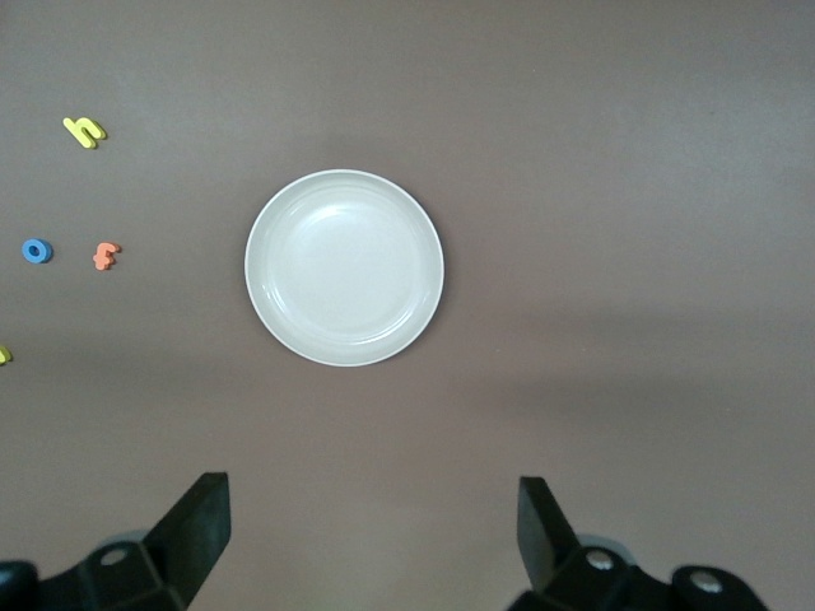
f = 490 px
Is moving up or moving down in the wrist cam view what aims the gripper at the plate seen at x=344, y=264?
up
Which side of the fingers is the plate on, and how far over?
left: 0.054 meters
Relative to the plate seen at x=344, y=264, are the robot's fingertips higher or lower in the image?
lower
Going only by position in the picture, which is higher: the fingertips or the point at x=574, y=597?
the fingertips
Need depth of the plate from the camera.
0.511 meters
